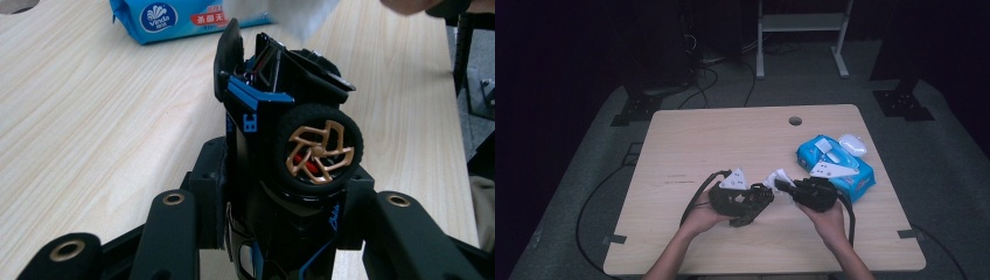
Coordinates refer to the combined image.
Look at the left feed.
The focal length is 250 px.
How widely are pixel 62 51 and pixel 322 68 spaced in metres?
0.302

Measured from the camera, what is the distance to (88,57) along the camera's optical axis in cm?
26.4

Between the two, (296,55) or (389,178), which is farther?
(389,178)

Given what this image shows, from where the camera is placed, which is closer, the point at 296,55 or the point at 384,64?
the point at 296,55

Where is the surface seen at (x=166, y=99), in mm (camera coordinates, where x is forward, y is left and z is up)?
(235, 75, 38)

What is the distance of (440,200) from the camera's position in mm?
188

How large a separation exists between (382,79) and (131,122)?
24.6cm

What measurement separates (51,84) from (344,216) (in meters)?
0.285

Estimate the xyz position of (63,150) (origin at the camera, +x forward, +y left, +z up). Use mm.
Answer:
(204, 149, -9)

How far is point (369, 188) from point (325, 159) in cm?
1.7

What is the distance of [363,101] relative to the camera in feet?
0.789

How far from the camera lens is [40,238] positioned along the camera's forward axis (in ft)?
0.550

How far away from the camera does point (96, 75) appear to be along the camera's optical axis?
250mm

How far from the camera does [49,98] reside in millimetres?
233

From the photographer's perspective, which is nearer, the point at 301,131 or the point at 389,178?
the point at 301,131

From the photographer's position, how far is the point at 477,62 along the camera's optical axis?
123.0 cm

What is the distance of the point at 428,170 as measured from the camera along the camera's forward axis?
0.662 feet
